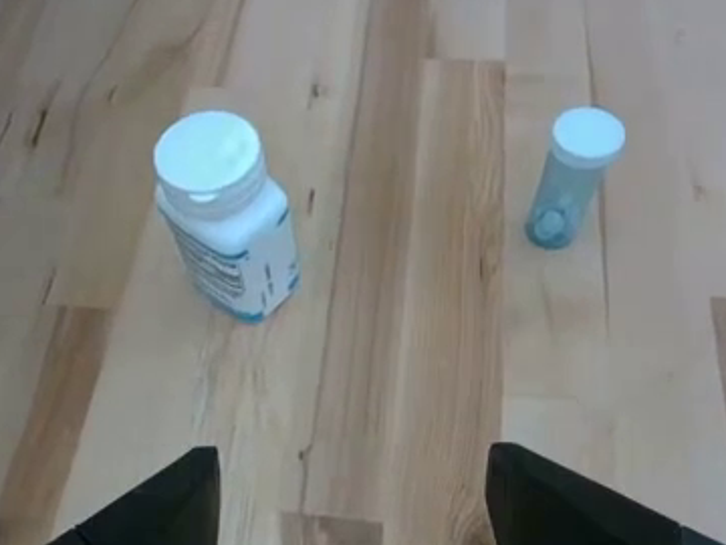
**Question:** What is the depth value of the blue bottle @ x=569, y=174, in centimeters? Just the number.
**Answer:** 25.7

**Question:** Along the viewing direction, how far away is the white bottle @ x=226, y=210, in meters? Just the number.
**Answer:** 0.235

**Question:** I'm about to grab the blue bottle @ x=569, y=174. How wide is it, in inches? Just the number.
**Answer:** 0.9

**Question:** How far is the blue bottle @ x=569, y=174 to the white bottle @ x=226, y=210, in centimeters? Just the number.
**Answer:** 13.6

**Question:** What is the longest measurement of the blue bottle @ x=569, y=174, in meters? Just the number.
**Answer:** 0.064

